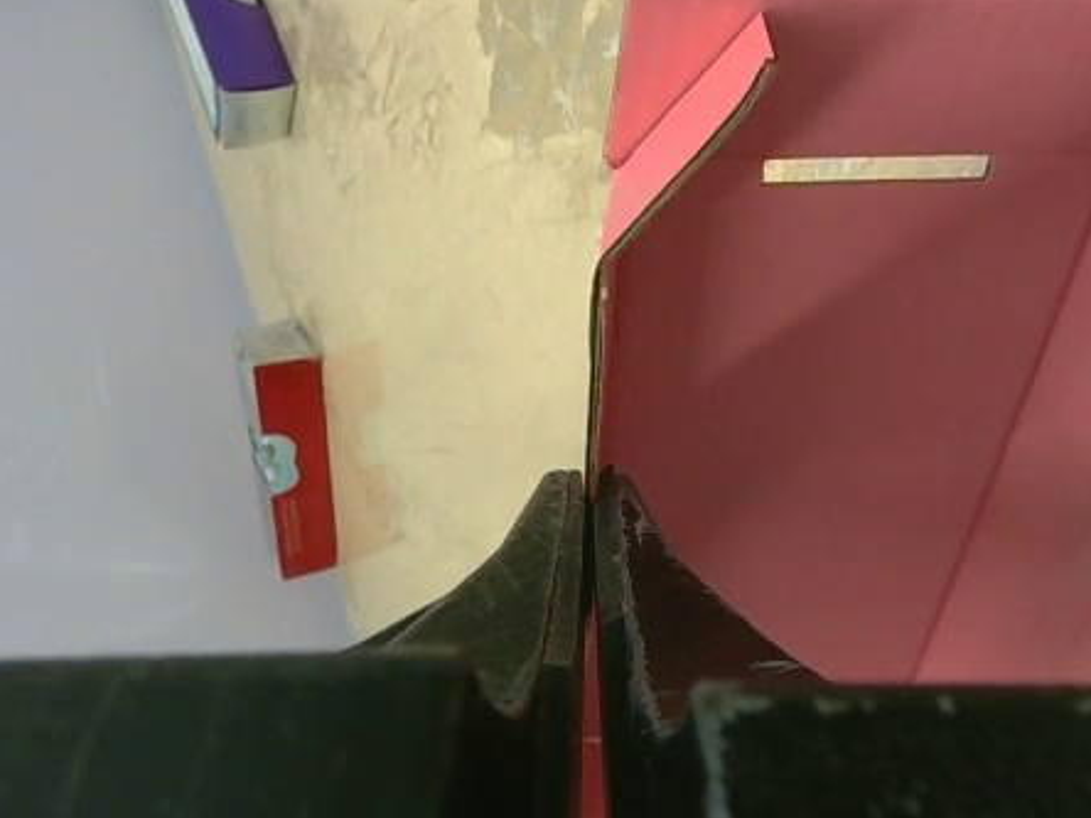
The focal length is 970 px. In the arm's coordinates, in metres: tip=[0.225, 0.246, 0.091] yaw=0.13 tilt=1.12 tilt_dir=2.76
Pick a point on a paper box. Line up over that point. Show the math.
Paper box: at (1020, 421)
Going straight down, the gripper lands at: (704, 464)
Offset right in the image ≈ 0.016 m
Offset up in the image ≈ 0.002 m
Image right, in the arm's axes = (cos(yaw), sin(yaw)) = (cos(0.13), sin(0.13)) = (0.992, 0.130)
Image up, in the arm's axes = (-sin(yaw), cos(yaw)) = (-0.130, 0.992)
Move = offset right * image right + offset up * image up = 0.016 * (0.992, 0.130) + 0.002 * (-0.130, 0.992) = (0.016, 0.004) m
Goal = tip + move = (0.225, 0.246) + (0.016, 0.004) = (0.241, 0.250) m
Length of the move = sqrt(0.016^2 + 0.004^2) = 0.016 m
Lined up before the move (within 0.02 m)? 0.016 < 0.02, so yes
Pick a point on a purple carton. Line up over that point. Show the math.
Purple carton: at (242, 72)
Going straight down, the gripper lands at: (704, 464)
Offset right in the image ≈ -0.436 m
Offset up in the image ≈ 0.020 m
Image right, in the arm's axes = (cos(yaw), sin(yaw)) = (cos(0.13), sin(0.13)) = (0.992, 0.130)
Image up, in the arm's axes = (-sin(yaw), cos(yaw)) = (-0.130, 0.992)
Move = offset right * image right + offset up * image up = -0.436 * (0.992, 0.130) + 0.020 * (-0.130, 0.992) = (-0.435, -0.037) m
Goal = tip + move = (0.225, 0.246) + (-0.435, -0.037) = (-0.210, 0.209) m
Length of the move = sqrt((-0.435)^2 + (-0.037)^2) = 0.437 m
Lined up before the move (within 0.02 m)? 0.437 >= 0.02, so no
